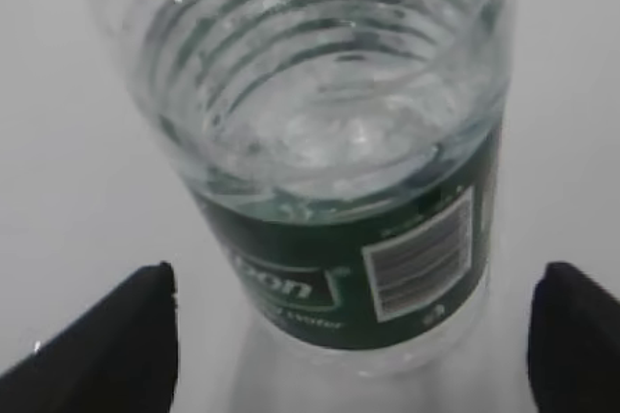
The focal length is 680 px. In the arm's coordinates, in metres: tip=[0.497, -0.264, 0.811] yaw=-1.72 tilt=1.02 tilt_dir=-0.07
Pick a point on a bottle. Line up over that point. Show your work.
Bottle: at (273, 95)
Where the gripper would land: (348, 289)
Gap right in the image ≈ -0.029 m
Gap up in the image ≈ 0.091 m
Image right, in the arm's axes = (cos(yaw), sin(yaw)) = (cos(-1.72), sin(-1.72)) = (-0.149, -0.989)
Image up, in the arm's axes = (-sin(yaw), cos(yaw)) = (0.989, -0.149)
Move = gap right × image right + gap up × image up = -0.029 × (-0.149, -0.989) + 0.091 × (0.989, -0.149) = (0.094, 0.015) m
New position = tip + move = (0.497, -0.264) + (0.094, 0.015) = (0.591, -0.249) m
Length of the move = √(0.094² + 0.015²) = 0.095 m
Lined up already (within 0.02 m)? 0.095 ≥ 0.02, so no
